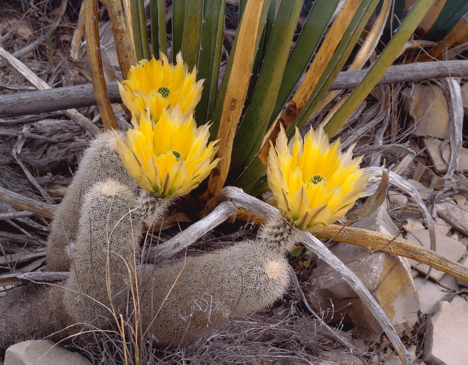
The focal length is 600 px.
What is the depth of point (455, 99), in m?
0.974
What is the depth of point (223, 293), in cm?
55.3
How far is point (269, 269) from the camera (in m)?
0.531
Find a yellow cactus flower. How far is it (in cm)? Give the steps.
Position in the image: (314, 179)
Edge pixels: (278, 136), (345, 213)
Span in pixels = sqrt((345 - 278)^2 + (213 - 136)^2) = 102 px
Real span ≈ 9.0 cm
Distance from the camera = focal length * real span / span in pixels = 600 * 9.0 / 102 = 52.9 cm
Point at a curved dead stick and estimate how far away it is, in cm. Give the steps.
Position in the image: (327, 258)
Edge pixels: (230, 186), (411, 361)
Span in pixels = sqrt((411 - 230)^2 + (361 - 186)^2) = 252 px
Real span ≈ 26.6 cm
Distance from the camera = focal length * real span / span in pixels = 600 * 26.6 / 252 = 63.3 cm
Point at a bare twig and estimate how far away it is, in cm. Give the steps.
Position in the image: (194, 231)
Edge pixels: (153, 257), (234, 206)
Span in pixels = sqrt((234 - 153)^2 + (257 - 206)^2) = 96 px
Real span ≈ 10.2 cm
Distance from the camera = focal length * real span / span in pixels = 600 * 10.2 / 96 = 63.8 cm
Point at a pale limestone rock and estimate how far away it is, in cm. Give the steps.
Position in the image: (372, 276)
Edge pixels: (318, 310), (405, 259)
Span in pixels = sqrt((405 - 318)^2 + (310 - 259)^2) = 101 px
Real span ≈ 12.2 cm
Distance from the camera = focal length * real span / span in pixels = 600 * 12.2 / 101 = 72.5 cm
